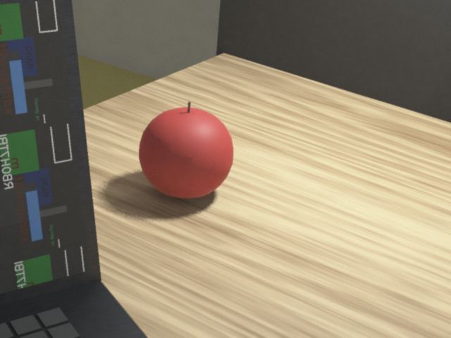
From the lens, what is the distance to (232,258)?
27.02 inches

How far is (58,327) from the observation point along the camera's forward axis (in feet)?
1.873

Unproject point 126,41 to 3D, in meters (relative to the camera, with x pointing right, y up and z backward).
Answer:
(-0.374, 0.483, -3.232)

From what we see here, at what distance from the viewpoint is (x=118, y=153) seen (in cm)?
83.7

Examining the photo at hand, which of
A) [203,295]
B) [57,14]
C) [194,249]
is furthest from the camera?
[194,249]

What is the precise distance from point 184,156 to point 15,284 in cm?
19.3

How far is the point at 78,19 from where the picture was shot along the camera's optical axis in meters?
3.324

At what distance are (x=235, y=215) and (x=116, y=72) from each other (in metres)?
2.563

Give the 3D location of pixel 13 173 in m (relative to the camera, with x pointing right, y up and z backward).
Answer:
(-0.143, -0.003, -0.575)

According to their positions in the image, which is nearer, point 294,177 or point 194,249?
point 194,249

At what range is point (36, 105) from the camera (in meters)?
0.576

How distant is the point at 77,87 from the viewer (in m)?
0.590

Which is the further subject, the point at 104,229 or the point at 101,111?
the point at 101,111

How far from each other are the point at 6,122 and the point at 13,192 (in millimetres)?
48

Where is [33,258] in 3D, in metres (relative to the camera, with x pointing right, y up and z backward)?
(-0.133, -0.062, -0.594)

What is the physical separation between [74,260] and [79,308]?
38mm

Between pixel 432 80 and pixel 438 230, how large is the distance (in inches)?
10.63

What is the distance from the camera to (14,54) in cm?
56.2

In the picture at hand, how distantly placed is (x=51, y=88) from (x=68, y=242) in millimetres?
110

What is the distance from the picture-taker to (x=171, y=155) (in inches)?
28.42

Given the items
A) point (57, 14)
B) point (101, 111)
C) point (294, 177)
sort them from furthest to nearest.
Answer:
1. point (101, 111)
2. point (294, 177)
3. point (57, 14)

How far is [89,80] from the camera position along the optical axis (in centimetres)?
315.2

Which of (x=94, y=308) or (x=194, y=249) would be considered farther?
(x=194, y=249)
